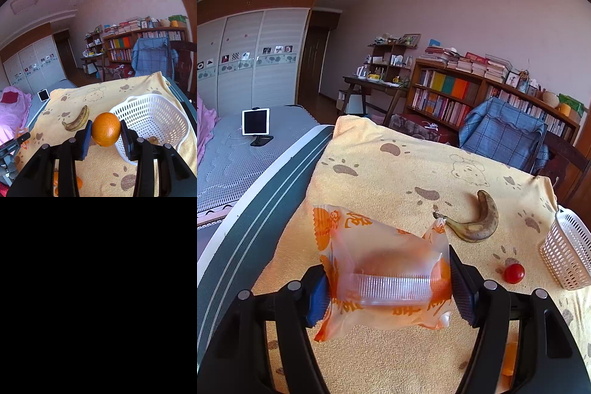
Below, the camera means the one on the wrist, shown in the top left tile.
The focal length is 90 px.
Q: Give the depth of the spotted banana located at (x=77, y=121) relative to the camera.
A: Along the camera's viewing axis, the spotted banana located at (x=77, y=121) is 298 mm out.
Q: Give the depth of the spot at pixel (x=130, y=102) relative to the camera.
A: Along the camera's viewing axis, the spot at pixel (x=130, y=102) is 240 mm out.
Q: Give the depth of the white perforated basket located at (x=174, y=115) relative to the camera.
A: Along the camera's viewing axis, the white perforated basket located at (x=174, y=115) is 167 mm out.
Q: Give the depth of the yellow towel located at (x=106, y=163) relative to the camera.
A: Along the camera's viewing axis, the yellow towel located at (x=106, y=163) is 185 mm out.
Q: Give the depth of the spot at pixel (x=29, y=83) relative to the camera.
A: Along the camera's viewing axis, the spot at pixel (x=29, y=83) is 2909 mm out.
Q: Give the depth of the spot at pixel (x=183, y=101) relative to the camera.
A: Along the camera's viewing axis, the spot at pixel (x=183, y=101) is 253 mm out.
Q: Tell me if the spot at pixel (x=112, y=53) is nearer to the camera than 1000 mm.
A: no
